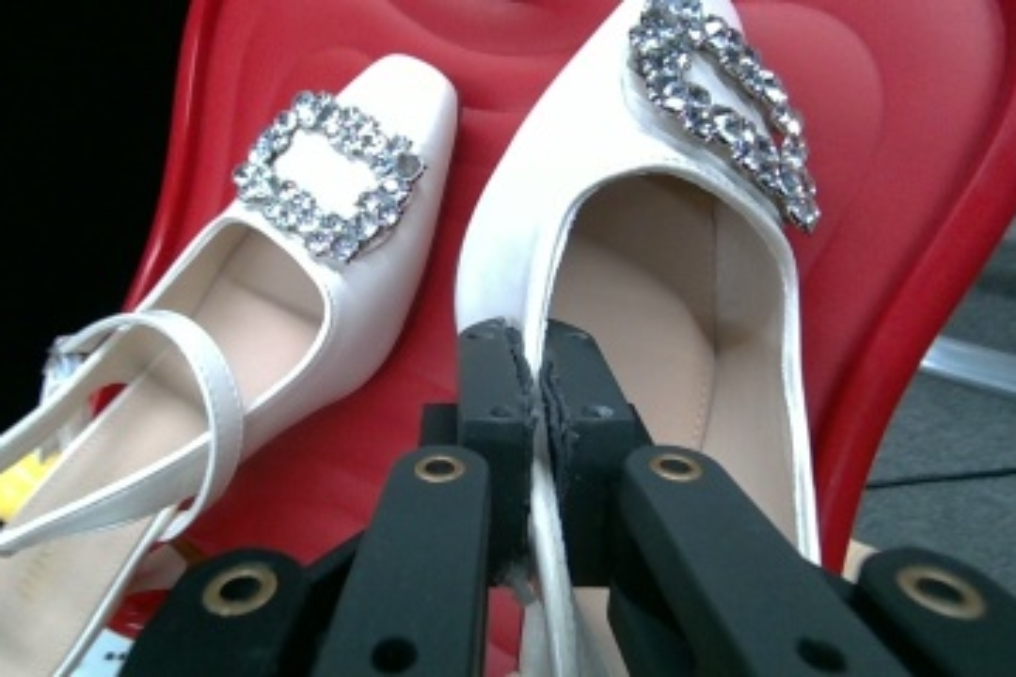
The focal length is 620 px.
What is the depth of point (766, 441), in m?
0.139
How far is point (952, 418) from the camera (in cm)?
112.2
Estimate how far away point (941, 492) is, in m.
1.063
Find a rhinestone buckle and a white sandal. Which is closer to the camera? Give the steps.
Rhinestone buckle: pixel (337, 235), depth ≈ 17.1 cm
White sandal: pixel (277, 303), depth ≈ 21.6 cm
Comparison: 17.1 < 21.6
Closer: rhinestone buckle
